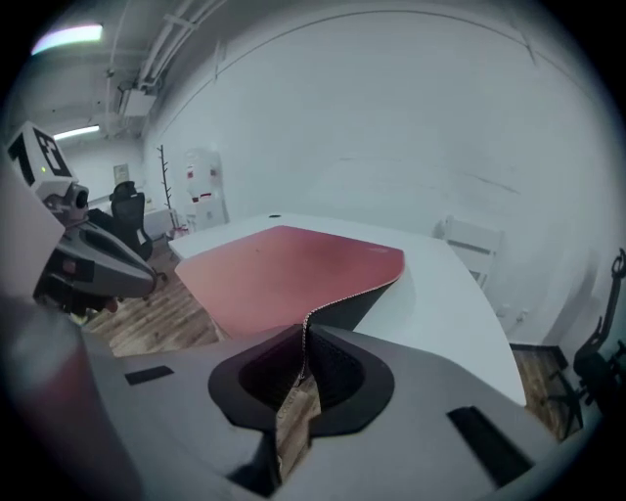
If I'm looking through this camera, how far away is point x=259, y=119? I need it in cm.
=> 79.9 cm
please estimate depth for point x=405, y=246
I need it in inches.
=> 16.6 in
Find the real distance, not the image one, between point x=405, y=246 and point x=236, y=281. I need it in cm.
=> 46.8 cm
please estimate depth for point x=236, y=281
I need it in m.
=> 0.233 m
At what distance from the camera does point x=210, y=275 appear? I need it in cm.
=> 25.0 cm
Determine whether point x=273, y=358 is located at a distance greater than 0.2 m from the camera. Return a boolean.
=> False
